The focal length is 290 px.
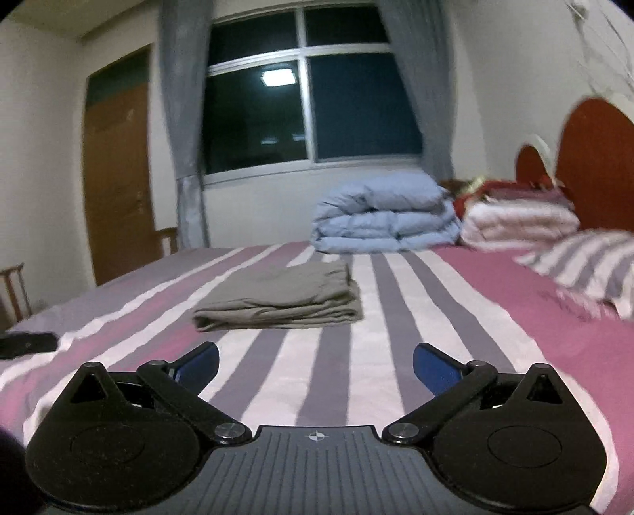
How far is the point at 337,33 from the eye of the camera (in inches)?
66.26

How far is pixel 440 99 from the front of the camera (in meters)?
1.583

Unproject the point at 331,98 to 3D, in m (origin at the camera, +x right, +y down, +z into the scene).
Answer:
(0.122, -1.237, 1.815)

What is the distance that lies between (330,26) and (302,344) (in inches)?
93.10

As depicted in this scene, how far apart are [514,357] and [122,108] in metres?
2.857

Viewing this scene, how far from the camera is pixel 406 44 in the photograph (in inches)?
59.74

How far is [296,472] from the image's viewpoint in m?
0.045

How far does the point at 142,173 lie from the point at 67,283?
3.923 ft

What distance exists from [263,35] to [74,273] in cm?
258.2

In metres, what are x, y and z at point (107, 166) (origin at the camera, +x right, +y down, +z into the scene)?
(-1.760, -0.912, 1.941)

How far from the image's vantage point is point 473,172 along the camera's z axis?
5.769 feet

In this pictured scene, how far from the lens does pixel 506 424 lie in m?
0.051

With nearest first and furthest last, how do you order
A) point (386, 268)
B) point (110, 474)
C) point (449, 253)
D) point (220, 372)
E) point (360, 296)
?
point (110, 474) → point (220, 372) → point (360, 296) → point (386, 268) → point (449, 253)

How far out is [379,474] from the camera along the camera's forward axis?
0.143 feet

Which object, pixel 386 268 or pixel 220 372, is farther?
pixel 386 268

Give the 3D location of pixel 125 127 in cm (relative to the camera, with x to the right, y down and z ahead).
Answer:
(-157.2, -121.5, 185.9)

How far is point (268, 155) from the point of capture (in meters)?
1.942

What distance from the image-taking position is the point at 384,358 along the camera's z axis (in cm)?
35.6

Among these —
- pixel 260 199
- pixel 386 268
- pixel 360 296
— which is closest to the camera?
pixel 360 296

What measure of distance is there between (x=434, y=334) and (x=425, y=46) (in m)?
2.097

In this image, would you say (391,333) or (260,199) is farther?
(260,199)

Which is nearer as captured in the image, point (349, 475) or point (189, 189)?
point (349, 475)

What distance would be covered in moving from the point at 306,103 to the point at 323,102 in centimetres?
11.7
